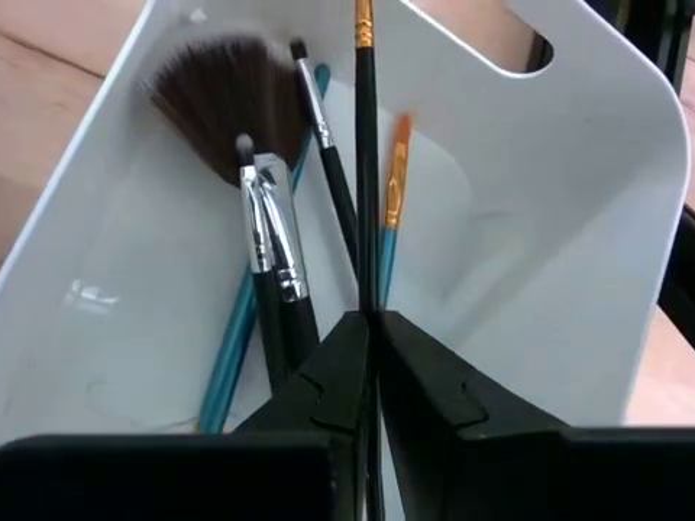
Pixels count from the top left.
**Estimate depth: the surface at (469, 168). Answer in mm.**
192 millimetres

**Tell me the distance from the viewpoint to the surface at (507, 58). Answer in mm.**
209 millimetres

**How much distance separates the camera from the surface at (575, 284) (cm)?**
14.3 centimetres

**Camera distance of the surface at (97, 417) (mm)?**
140 millimetres

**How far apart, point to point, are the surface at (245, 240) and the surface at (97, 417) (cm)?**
7.0 centimetres

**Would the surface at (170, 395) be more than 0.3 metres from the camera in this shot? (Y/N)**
N

